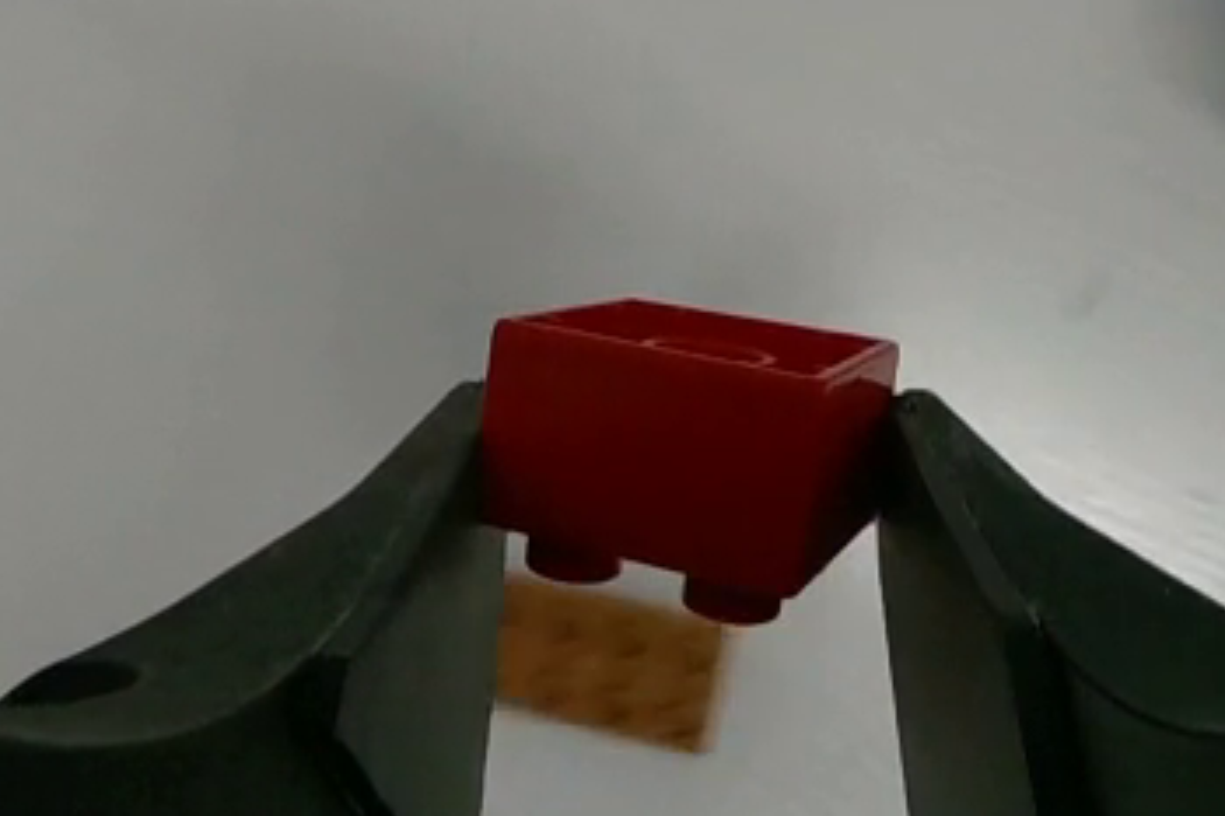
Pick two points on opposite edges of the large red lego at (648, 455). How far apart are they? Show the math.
Real size ≈ 3.8 cm
Edge pixels: (485, 430), (872, 490)
Apparent size = √((872 − 485)² + (490 − 430)²) = 392 px
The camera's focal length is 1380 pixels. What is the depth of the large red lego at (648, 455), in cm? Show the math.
Distance = focal length × real size ÷ apparent size = 1380 × 3.8 ÷ 392 = 13.4 cm
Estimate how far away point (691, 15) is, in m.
0.359
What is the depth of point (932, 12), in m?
0.359
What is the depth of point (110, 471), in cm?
35.2
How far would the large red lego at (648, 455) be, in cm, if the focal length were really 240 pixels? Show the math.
Distance = focal length × real size ÷ apparent size = 240 × 3.8 ÷ 392 = 2.3 cm
